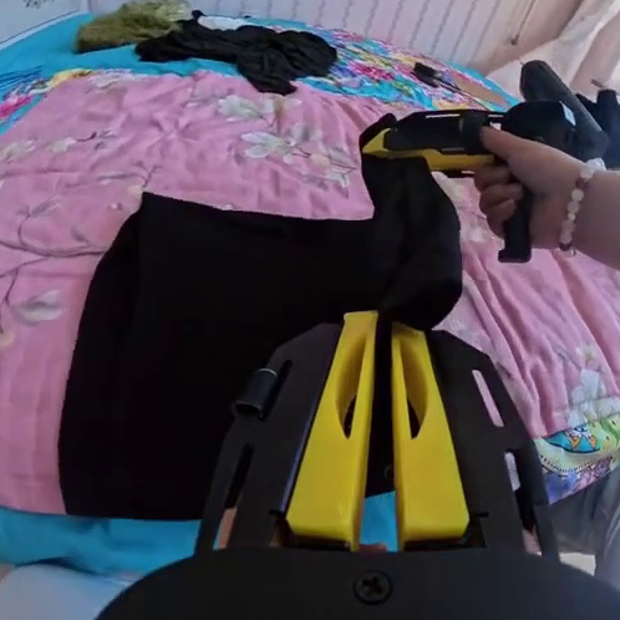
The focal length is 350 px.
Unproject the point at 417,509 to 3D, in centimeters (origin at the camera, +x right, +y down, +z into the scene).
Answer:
(2.0, 3.9, 6.0)

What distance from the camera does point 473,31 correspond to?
159.0cm

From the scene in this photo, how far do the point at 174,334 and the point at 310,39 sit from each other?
121.8 centimetres

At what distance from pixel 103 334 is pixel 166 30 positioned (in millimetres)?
1262

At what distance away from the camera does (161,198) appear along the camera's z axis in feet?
1.253

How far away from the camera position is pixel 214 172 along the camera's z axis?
0.486m

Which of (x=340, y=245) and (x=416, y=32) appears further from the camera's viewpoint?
(x=416, y=32)

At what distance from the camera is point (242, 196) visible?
1.506ft

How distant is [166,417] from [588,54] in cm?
273.0

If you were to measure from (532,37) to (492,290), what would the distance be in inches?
94.02

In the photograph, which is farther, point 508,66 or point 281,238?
point 508,66

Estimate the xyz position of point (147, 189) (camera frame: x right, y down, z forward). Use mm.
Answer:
(-217, -152, 426)

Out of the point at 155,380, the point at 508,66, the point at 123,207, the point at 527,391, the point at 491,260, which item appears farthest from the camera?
the point at 508,66

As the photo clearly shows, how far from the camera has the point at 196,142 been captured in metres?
0.528

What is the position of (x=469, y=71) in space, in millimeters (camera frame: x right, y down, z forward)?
(874, -1433, 1639)

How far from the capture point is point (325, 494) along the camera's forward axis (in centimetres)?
6.6

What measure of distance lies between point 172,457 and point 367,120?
28.41 inches

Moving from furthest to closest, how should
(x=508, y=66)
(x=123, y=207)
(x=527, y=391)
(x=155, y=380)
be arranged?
(x=508, y=66), (x=123, y=207), (x=527, y=391), (x=155, y=380)

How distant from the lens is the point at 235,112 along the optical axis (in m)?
0.621

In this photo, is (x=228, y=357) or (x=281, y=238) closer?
(x=228, y=357)

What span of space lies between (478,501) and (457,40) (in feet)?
8.123

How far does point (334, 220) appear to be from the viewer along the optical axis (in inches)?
17.78

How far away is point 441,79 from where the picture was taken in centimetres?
124.6
